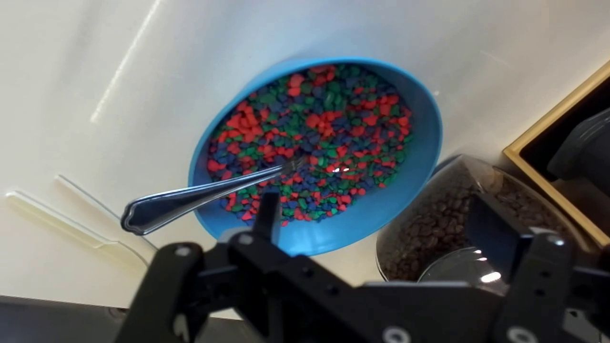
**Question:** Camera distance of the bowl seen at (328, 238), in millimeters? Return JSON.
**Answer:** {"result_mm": 302}

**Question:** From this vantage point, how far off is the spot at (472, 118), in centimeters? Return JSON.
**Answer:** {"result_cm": 33.7}

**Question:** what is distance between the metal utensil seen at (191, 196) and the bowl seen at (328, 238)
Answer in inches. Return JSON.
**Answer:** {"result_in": 5.3}

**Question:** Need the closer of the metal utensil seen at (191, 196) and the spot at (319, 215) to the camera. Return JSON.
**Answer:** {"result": "metal utensil seen at (191, 196)"}

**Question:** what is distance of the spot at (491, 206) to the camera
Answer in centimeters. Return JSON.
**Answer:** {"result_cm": 14.2}

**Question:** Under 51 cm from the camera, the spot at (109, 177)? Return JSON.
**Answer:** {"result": true}

